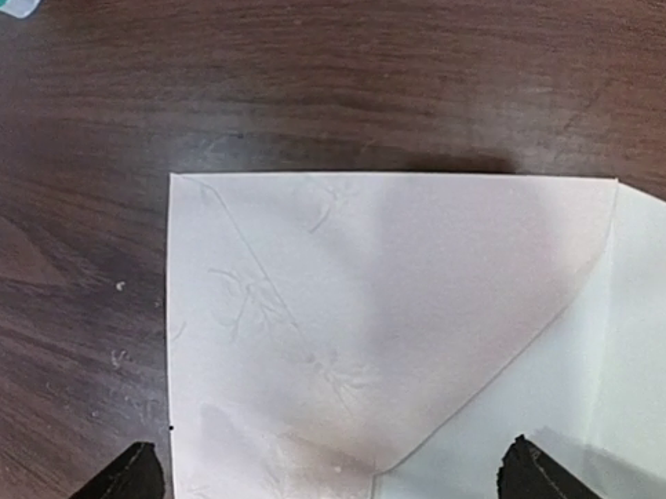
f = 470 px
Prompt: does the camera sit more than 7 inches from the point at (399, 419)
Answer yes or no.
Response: No

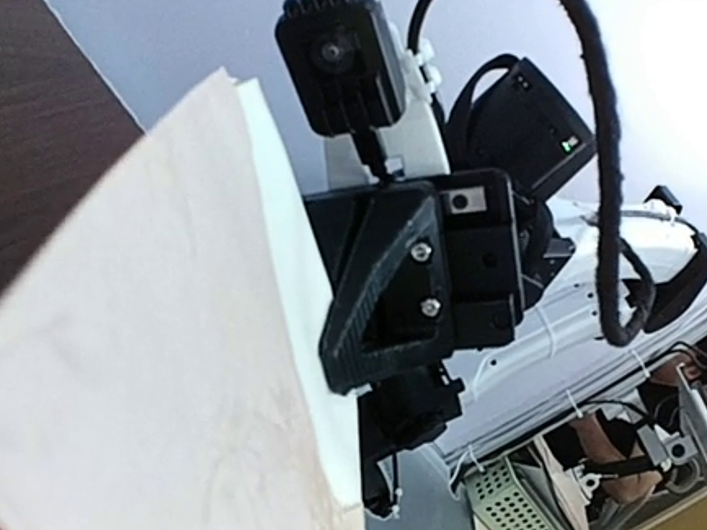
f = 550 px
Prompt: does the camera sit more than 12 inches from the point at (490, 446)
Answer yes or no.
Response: Yes

